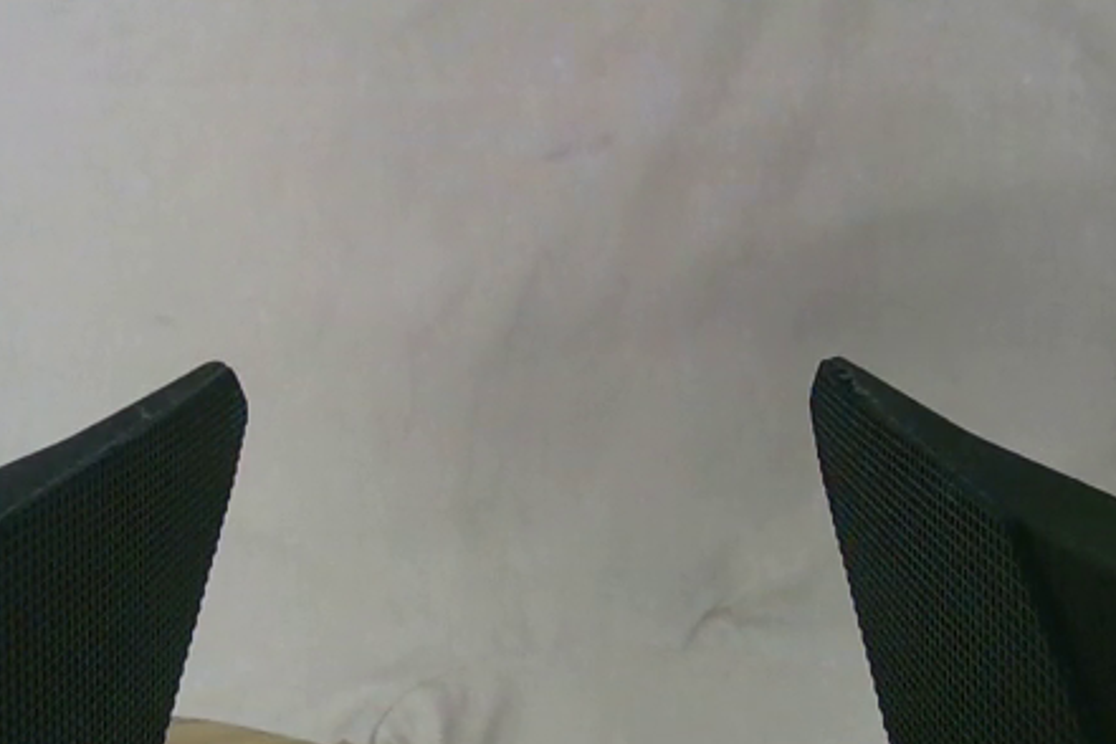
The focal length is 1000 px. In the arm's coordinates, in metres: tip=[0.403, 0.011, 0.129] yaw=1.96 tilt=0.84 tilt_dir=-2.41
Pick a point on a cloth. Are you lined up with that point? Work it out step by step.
Cloth: at (530, 44)
Where the gripper would land if lowered straight down: (694, 288)
Gap right in the picture ≈ -0.043 m
Gap up in the picture ≈ 0.064 m
Picture right, in the arm's axes = (cos(yaw), sin(yaw)) = (cos(1.96), sin(1.96)) = (-0.379, 0.925)
Picture up, in the arm's axes = (-sin(yaw), cos(yaw)) = (-0.925, -0.379)
Move = gap right × picture right + gap up × picture up = -0.043 × (-0.379, 0.925) + 0.064 × (-0.925, -0.379) = (-0.043, -0.064) m
Target = tip + move = (0.403, 0.011) + (-0.043, -0.064) = (0.360, -0.053) m
Distance to move = √((-0.043)² + (-0.064)²) = 0.077 m
Lined up (within 0.02 m)? 0.077 ≥ 0.02, so no
